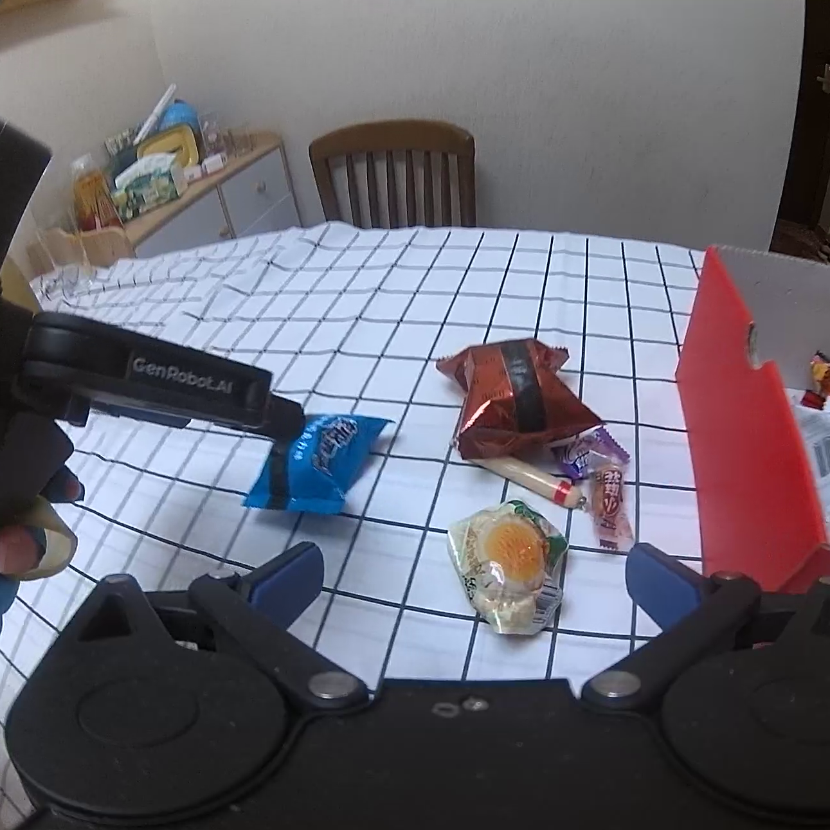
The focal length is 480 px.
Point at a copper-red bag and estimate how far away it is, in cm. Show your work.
Pixel: (517, 405)
Opposite edges: (500, 342), (533, 448)
Apparent size = √((533 − 500)² + (448 − 342)²) = 111 px
Real size ≈ 6.3 cm
Depth = focal length × real size ÷ apparent size = 480 × 6.3 ÷ 111 = 27.2 cm
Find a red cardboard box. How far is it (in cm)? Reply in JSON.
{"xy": [763, 312], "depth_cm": 27.2}
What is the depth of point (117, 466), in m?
0.299
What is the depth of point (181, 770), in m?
0.035
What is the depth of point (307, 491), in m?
0.245
